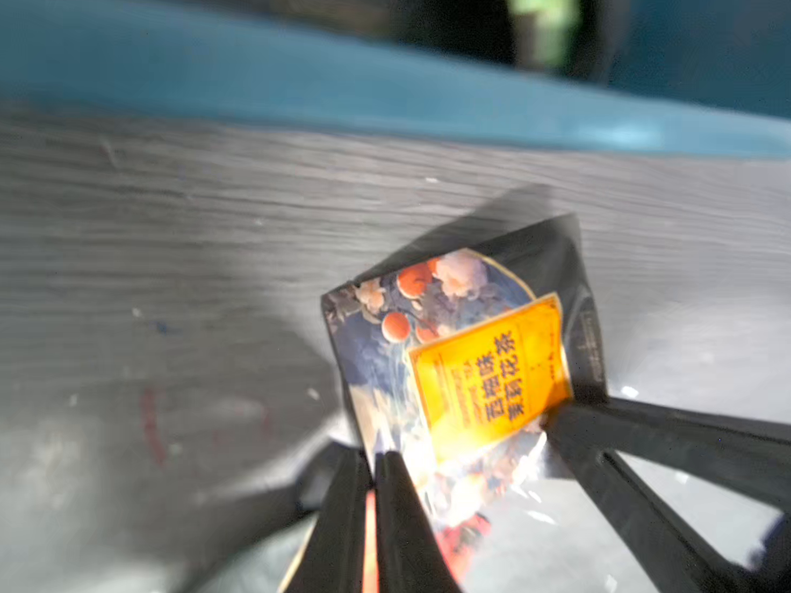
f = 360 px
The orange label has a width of 33 mm.
